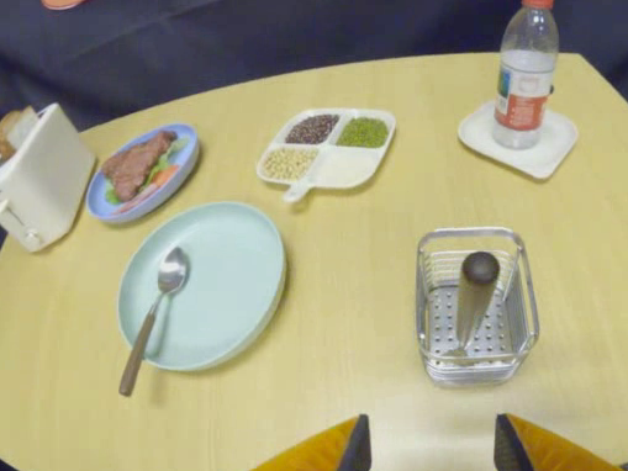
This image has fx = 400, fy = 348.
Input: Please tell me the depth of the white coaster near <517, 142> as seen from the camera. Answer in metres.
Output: The camera is separated from the white coaster near <517, 142> by 0.40 metres.
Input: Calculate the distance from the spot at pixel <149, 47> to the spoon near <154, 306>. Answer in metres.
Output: The spot at pixel <149, 47> and the spoon near <154, 306> are 0.67 metres apart.
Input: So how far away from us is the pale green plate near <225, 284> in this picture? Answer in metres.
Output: In this image, the depth of the pale green plate near <225, 284> is roughly 0.40 metres.
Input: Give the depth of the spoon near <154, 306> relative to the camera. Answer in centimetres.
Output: Along the camera's viewing axis, the spoon near <154, 306> is 38 centimetres out.
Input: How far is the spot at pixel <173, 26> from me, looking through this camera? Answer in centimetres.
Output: The camera sees the spot at pixel <173, 26> at a depth of 69 centimetres.
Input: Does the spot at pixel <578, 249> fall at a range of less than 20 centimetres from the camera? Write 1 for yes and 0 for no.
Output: 0
